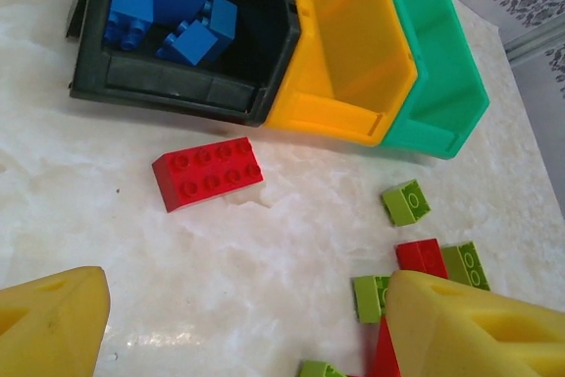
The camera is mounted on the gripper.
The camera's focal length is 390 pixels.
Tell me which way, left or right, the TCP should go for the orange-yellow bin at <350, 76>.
Right!

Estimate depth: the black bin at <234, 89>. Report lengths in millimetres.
About 237 mm from the camera.

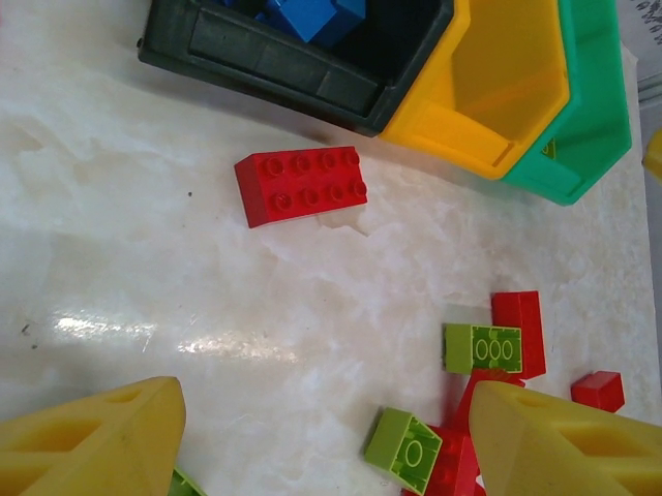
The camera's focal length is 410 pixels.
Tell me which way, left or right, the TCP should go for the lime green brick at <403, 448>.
Right!

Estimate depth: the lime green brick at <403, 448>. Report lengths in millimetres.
About 215 mm from the camera.

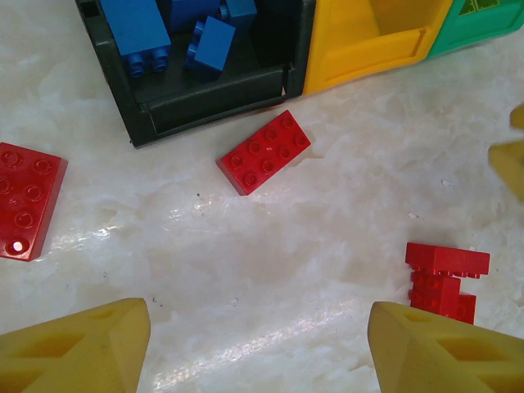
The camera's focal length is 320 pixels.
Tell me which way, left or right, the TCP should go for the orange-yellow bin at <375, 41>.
Right!

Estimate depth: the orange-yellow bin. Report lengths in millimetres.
About 230 mm from the camera.

